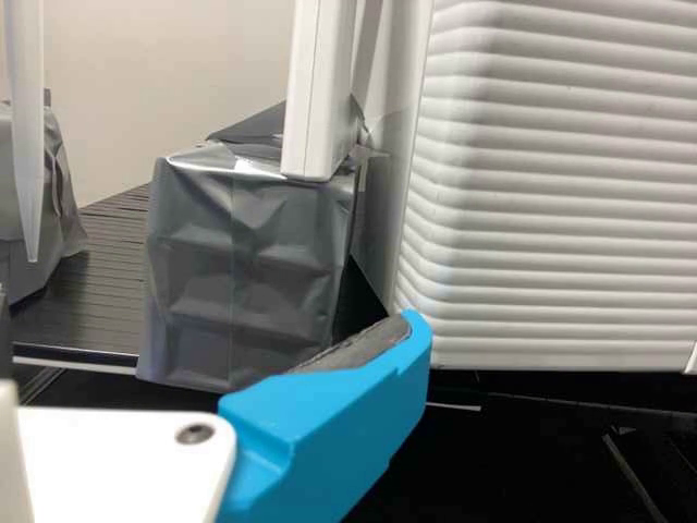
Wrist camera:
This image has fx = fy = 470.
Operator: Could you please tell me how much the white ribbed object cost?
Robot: I'm sorry, but I can't tell its price from the photo.
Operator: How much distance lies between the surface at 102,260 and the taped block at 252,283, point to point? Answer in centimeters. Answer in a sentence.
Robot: It comes to 23.4 centimetres.
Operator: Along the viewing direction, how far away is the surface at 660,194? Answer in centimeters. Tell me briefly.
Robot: About 17.7 centimetres from the camera.
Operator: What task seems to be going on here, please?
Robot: A gripper seems to be working close to some wrapped blocks and a white ribbed object, though the exact task isn't clear.
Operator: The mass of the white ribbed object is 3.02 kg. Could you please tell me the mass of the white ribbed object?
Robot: The white ribbed object has a mass of 3.02 kg.
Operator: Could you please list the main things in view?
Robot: Grey wrapped blocks, a white ribbed object, a blue gripper finger, white upright parts and a dark surface
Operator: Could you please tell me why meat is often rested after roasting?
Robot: Resting lets the juices settle back through the meat, so less is lost when it is carved.
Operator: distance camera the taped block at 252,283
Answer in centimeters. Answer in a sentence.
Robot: That's 20.9 centimetres.
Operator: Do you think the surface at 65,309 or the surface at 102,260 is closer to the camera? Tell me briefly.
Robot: Closer: the surface at 65,309
